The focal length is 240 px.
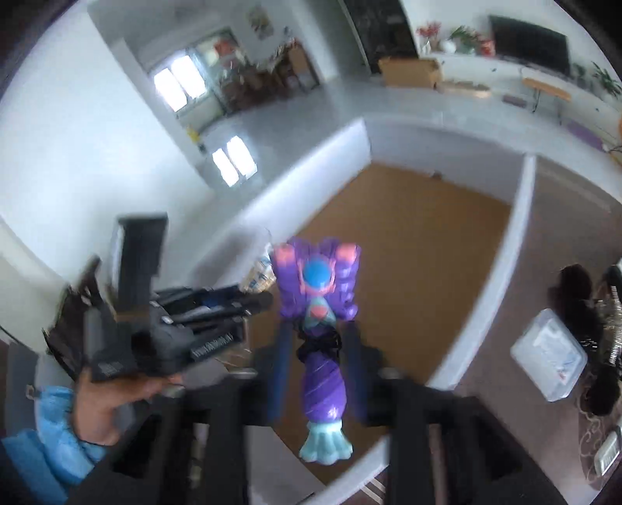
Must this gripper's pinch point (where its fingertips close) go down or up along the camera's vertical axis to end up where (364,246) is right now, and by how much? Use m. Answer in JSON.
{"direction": "up", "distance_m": 0.066}

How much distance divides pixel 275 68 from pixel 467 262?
4.315m

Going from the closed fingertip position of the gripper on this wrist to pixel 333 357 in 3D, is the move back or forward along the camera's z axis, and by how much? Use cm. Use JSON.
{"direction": "back", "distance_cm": 1.9}

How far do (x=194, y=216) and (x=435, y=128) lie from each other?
6.817ft

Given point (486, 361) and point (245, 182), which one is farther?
point (245, 182)

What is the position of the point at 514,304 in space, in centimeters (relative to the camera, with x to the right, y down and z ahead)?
(22.8, 4.3, 20.1)

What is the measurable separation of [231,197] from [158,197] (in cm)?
64.8

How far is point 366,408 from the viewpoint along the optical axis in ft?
0.230

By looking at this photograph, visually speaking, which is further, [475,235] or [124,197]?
[124,197]

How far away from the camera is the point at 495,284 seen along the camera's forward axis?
5.41 inches

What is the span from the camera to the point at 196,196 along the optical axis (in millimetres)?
1821

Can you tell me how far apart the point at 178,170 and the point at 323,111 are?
172.6 centimetres

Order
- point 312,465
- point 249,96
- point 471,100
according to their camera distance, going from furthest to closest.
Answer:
point 249,96, point 471,100, point 312,465

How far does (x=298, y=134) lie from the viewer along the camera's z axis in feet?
7.030

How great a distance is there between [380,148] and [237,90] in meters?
4.732

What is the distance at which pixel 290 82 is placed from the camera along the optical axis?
10.328 ft

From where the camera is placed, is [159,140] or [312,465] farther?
[159,140]

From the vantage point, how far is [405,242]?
1.008 feet

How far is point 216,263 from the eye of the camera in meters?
0.335

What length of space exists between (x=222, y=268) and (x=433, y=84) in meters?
2.774

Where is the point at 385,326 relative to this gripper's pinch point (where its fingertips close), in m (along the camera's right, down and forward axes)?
(0.077, 0.031, 0.125)

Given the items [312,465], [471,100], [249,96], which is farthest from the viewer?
[249,96]

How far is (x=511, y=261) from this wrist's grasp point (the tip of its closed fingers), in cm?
16.1

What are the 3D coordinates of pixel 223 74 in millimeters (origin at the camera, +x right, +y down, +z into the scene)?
(-1720, -3643, 3165)

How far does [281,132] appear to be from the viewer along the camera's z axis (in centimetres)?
238.4

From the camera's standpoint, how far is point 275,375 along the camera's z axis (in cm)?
8.5

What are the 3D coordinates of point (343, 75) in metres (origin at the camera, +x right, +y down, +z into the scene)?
(0.493, -3.342, 3.178)
